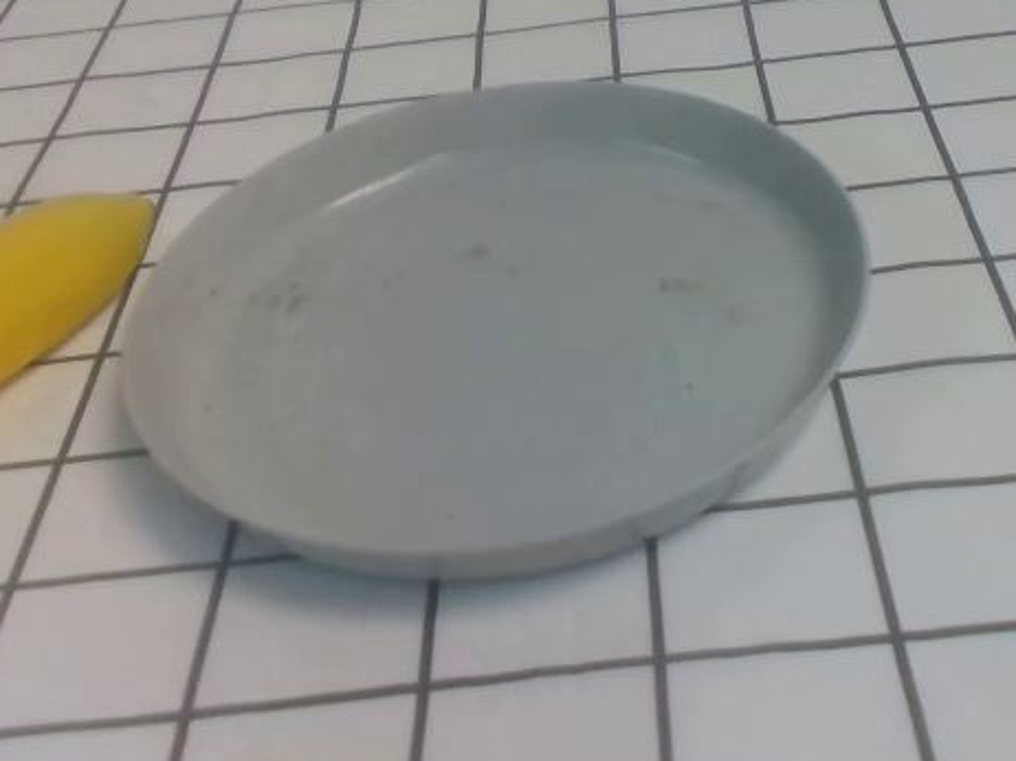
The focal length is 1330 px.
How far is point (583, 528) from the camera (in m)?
0.282
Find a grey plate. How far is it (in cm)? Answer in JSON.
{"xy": [502, 328], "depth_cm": 35.7}
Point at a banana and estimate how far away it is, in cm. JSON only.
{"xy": [62, 254], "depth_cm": 37.0}
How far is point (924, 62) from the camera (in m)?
0.444
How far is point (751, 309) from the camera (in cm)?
35.3
